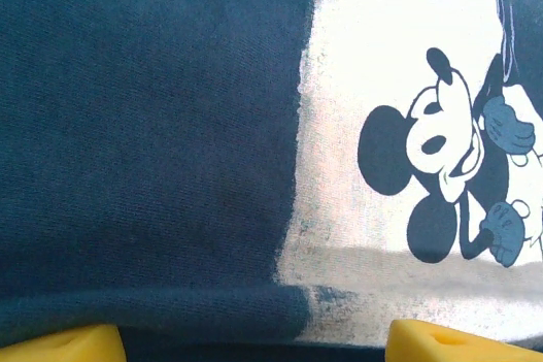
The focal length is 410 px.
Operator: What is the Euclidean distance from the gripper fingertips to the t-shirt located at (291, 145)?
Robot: ~5.4 cm.
